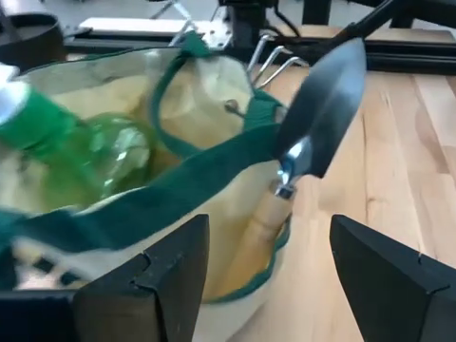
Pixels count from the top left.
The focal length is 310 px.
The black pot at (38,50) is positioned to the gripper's left.
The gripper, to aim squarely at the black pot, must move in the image up.
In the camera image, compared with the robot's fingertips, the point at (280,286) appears lower.
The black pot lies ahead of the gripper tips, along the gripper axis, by 30cm.
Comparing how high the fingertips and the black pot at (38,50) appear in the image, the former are lower.
